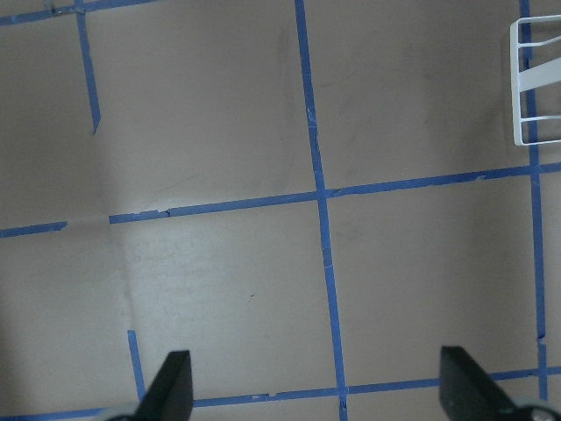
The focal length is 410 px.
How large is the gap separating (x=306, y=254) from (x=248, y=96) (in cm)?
19.2

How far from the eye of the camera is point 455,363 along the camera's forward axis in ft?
0.433

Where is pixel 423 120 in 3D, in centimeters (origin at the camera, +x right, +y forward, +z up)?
(15.7, 45.2, 10.0)

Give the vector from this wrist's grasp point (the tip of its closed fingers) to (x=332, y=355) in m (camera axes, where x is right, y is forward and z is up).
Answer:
(0.048, 0.328, -0.116)

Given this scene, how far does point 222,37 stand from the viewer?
451mm

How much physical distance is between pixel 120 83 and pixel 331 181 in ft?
0.865

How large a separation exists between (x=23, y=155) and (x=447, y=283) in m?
0.517

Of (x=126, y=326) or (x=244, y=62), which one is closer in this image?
(x=244, y=62)

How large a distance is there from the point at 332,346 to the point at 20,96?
0.466 meters

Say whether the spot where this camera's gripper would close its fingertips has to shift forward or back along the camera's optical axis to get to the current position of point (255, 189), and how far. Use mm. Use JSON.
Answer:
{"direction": "forward", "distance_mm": 309}

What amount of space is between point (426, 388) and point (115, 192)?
437 millimetres

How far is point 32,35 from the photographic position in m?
0.459

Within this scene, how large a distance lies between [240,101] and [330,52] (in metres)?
0.113

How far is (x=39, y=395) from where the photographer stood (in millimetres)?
511

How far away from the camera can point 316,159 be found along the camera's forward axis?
1.517 ft

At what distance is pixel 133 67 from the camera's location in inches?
18.06

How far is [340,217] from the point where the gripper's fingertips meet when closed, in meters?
0.317

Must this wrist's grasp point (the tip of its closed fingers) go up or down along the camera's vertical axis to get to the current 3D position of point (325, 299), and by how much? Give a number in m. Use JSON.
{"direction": "down", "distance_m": 0.047}

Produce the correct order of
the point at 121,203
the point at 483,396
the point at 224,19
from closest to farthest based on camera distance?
the point at 483,396 → the point at 224,19 → the point at 121,203

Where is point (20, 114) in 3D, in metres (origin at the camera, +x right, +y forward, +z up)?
(-0.303, 0.470, 0.111)

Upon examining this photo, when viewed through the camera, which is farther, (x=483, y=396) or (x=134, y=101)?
(x=134, y=101)

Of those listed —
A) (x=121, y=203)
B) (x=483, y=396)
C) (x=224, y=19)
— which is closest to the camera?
(x=483, y=396)

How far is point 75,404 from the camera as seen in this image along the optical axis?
0.511 metres

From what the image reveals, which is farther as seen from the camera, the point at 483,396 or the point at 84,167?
the point at 84,167

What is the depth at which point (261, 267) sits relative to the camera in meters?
0.480

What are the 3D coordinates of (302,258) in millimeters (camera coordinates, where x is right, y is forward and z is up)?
(24, 476, -56)

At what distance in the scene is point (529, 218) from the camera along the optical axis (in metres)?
0.459
